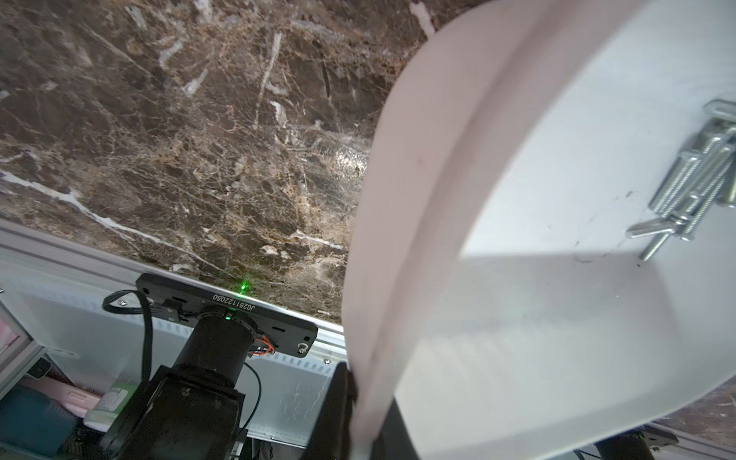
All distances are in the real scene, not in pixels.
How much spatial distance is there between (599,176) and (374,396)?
7.28 inches

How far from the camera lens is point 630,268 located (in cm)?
19.9

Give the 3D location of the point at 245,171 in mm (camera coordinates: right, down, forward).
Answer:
(-83, -39, 188)

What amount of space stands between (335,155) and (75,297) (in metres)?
0.380

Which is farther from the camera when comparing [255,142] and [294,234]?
[294,234]

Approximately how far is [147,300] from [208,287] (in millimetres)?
69

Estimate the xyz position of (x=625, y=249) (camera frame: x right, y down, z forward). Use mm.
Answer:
(199, 14, 193)

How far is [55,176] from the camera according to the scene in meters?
0.206

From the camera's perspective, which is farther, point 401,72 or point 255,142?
point 255,142

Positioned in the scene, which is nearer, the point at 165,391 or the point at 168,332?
the point at 165,391

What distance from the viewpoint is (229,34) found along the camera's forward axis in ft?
0.452

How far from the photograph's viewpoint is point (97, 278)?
287 mm

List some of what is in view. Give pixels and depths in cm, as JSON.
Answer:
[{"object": "box", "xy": [558, 199], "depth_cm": 16.4}]

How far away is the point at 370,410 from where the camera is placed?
6.5 cm

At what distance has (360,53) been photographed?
0.453 ft

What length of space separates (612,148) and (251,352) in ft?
1.214

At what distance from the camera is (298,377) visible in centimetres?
39.5

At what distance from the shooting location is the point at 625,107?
0.136 metres
